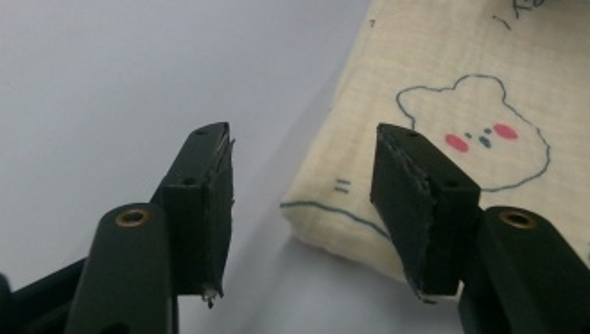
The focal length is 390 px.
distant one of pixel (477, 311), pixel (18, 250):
pixel (18, 250)
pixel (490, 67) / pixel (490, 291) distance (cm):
11.7
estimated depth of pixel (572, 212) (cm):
11.8
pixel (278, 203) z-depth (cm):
14.6
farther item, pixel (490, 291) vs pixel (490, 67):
pixel (490, 67)
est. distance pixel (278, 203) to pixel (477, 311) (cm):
8.5
